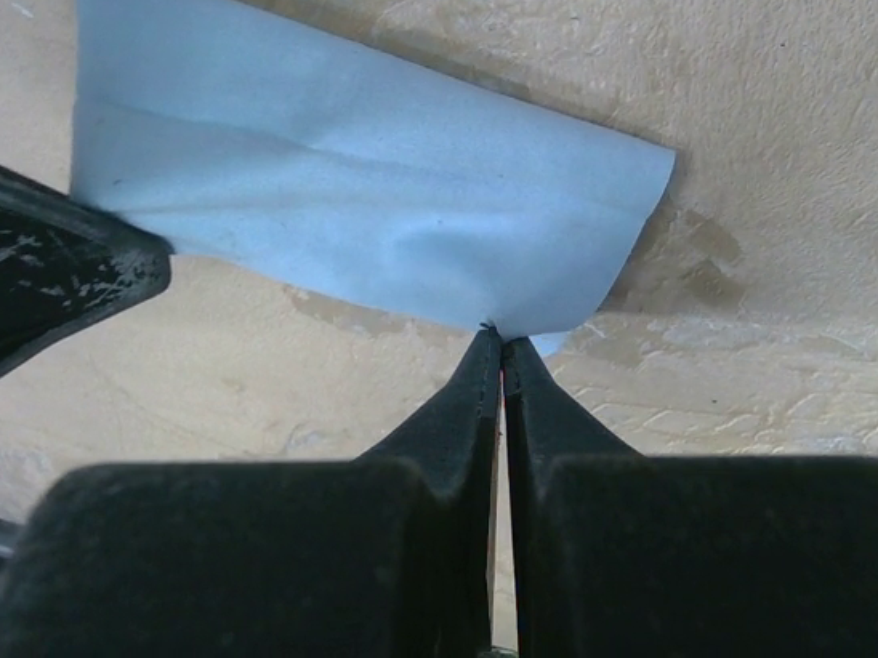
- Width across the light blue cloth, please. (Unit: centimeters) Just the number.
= 5.8
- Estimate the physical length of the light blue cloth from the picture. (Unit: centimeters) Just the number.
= 12.7
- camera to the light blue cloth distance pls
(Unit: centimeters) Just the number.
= 13.6
